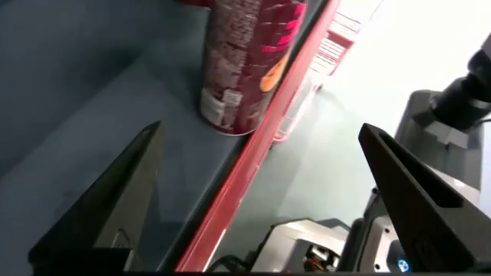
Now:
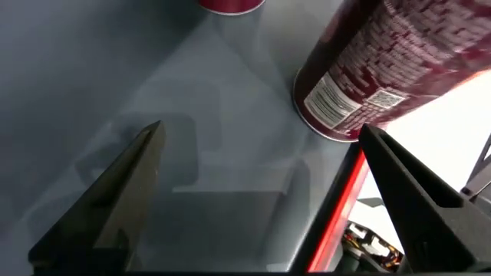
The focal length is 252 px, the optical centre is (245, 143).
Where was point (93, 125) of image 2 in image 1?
[60, 115]
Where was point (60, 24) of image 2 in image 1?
[39, 52]
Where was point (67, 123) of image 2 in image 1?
[39, 113]
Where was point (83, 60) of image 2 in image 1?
[54, 75]
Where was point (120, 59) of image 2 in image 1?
[82, 74]
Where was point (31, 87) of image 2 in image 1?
[14, 91]
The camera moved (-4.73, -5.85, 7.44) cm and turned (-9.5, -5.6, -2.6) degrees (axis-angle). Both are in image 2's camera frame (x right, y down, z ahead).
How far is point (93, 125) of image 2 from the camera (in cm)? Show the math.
In image 1: (60, 115)
Lens distortion: small
With the camera's turn undone = (60, 115) rotated by (9.5, 5.6, 2.6) degrees = (92, 67)
Parallax in y = 67 - 125 = -58 px
Pixels from centre = 67 - 143 = -76 px
Depth = (focal length * move down - pixels from centre * move ahead) / parallax = (252 * (-5.85) - (-76) * 7.44) / (-58) = (-1474.2 - (-565.44)) / (-58) = -908.76 / (-58) = 15.7 cm
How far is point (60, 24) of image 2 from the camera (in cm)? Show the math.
In image 1: (39, 52)
Lens distortion: small
With the camera's turn undone = (39, 52) rotated by (9.5, 5.6, 2.6) degrees = (69, 1)
Parallax in y = 1 - 24 = -23 px
Pixels from centre = 1 - 143 = -142 px
Depth = (focal length * move down - pixels from centre * move ahead) / parallax = (252 * (-5.85) - (-142) * 7.44) / (-23) = (-1474.2 - (-1056.48)) / (-23) = -417.72 / (-23) = 18.2 cm
